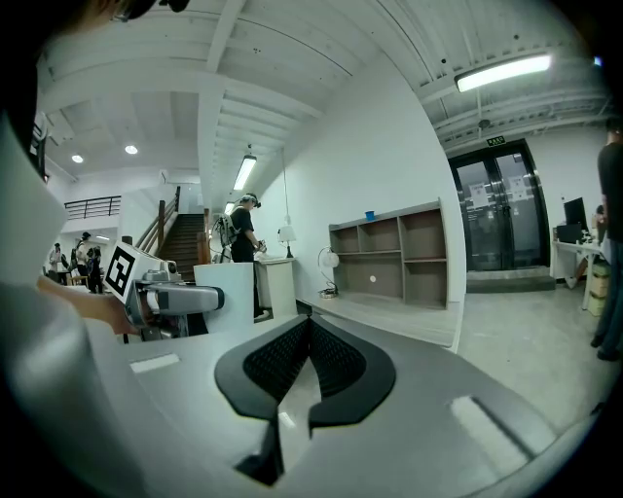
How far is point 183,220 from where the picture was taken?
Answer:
369.6 centimetres
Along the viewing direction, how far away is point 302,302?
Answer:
201.6 centimetres
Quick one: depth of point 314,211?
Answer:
167.1 centimetres
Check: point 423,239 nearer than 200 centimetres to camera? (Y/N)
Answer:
Y
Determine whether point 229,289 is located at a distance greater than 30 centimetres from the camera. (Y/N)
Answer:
N
